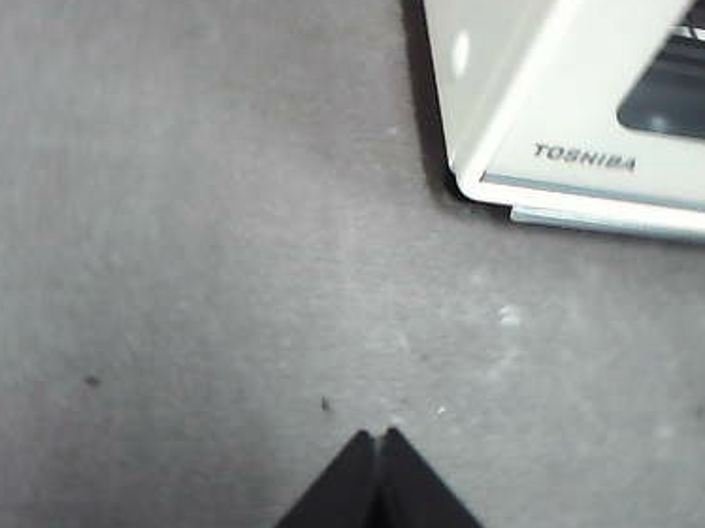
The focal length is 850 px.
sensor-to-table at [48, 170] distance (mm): 312
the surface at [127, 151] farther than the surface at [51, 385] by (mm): 61
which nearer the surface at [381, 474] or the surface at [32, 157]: surface at [381, 474]
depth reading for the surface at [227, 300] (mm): 299
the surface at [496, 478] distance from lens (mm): 286
